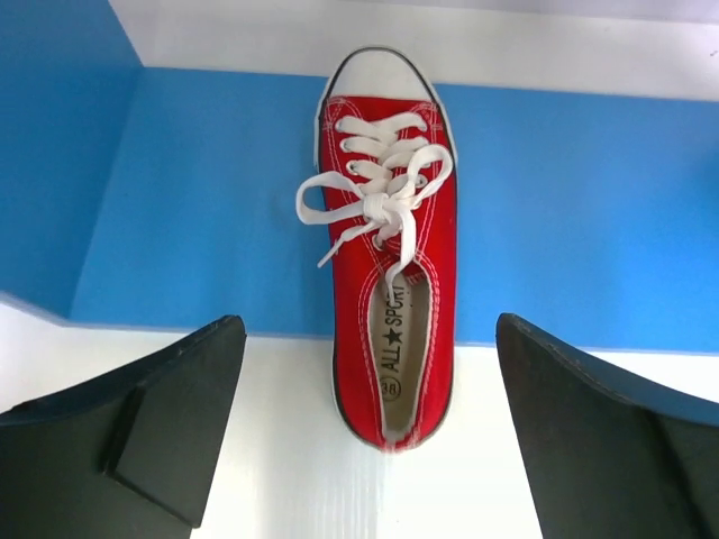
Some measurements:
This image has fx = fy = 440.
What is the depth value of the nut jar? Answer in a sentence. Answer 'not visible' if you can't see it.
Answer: not visible
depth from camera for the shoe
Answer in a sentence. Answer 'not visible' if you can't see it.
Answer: The photo places the shoe at a depth of 21.0 cm.
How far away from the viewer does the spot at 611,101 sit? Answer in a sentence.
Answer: The estimated depth of the spot at 611,101 from the camera is 33.7 cm.
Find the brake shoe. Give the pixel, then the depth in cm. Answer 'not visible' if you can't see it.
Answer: not visible
